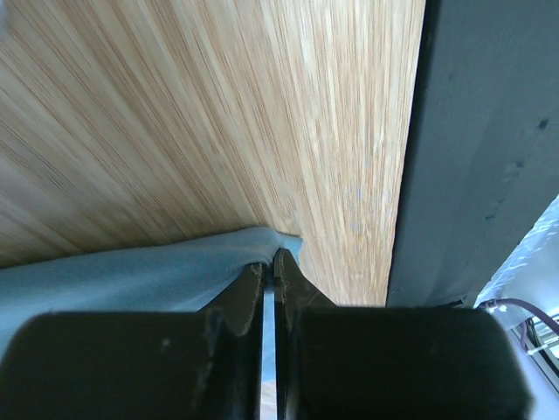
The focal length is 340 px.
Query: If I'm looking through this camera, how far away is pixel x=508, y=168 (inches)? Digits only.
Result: 6.6
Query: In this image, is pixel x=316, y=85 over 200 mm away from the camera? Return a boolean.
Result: False
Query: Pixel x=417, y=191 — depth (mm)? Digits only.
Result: 161
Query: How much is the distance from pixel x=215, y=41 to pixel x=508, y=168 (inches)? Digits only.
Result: 6.1
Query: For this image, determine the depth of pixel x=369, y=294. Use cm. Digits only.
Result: 25.7
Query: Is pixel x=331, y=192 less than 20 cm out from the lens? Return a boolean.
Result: True
